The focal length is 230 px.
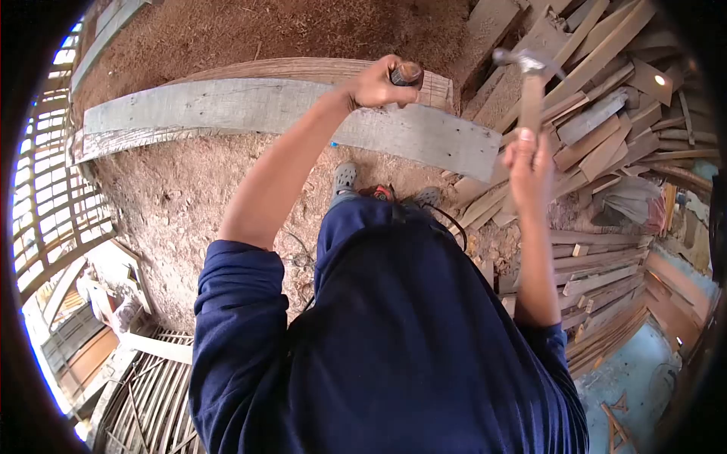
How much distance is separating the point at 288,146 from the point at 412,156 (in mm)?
239

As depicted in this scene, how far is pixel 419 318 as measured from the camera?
21.4cm

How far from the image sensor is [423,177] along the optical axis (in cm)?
132.7

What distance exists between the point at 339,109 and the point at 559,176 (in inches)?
52.51

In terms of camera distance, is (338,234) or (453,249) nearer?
(453,249)

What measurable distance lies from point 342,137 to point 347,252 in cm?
21.2

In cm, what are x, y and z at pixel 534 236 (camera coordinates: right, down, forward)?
(23.4, 1.4, 27.6)

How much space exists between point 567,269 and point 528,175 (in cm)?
222.7

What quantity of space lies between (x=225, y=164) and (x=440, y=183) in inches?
52.40

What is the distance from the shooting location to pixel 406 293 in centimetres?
25.1

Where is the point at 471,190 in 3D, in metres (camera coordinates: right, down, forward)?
(0.612, -0.223, 1.330)

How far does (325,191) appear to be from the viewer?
52.86 inches

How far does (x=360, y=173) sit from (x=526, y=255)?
1093mm

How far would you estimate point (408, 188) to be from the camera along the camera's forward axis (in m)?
1.360

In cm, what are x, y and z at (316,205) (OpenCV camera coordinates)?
(-33.6, -12.9, 137.4)

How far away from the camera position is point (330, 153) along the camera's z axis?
1209mm

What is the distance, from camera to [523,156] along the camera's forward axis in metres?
0.246

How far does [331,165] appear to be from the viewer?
1.246 m

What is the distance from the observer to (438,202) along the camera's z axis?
53.59 inches
